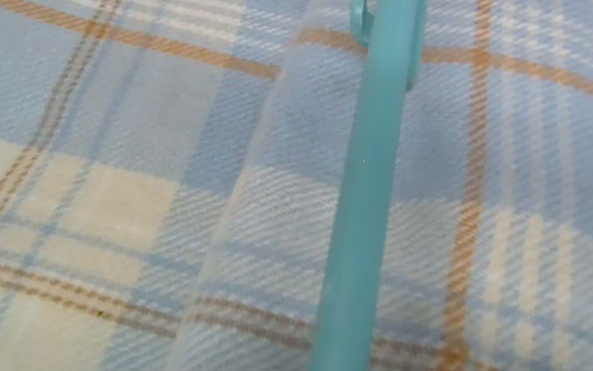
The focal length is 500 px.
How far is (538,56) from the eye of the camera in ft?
0.563

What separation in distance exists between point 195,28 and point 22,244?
102mm

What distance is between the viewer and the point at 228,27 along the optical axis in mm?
218

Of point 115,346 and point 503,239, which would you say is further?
point 115,346

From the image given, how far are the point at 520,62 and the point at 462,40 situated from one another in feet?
0.071

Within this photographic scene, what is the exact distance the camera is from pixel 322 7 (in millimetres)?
204

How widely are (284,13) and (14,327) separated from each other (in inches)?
5.80

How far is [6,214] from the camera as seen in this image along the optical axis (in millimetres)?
188

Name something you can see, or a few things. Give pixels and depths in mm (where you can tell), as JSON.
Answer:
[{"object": "scarf", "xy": [471, 150], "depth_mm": 158}, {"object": "teal hanger", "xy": [363, 167]}]

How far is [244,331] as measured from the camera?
0.147 meters

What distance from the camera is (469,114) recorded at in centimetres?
16.3

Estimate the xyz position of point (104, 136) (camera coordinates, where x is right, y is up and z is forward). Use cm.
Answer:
(-7.2, 1.9, 20.0)

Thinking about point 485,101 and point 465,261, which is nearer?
point 465,261

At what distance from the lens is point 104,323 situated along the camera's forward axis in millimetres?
171

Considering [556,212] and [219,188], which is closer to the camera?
[556,212]

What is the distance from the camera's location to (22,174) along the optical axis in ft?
0.637

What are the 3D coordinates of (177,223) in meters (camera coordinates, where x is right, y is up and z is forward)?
(-0.040, -0.011, 0.184)

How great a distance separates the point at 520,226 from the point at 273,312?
76mm
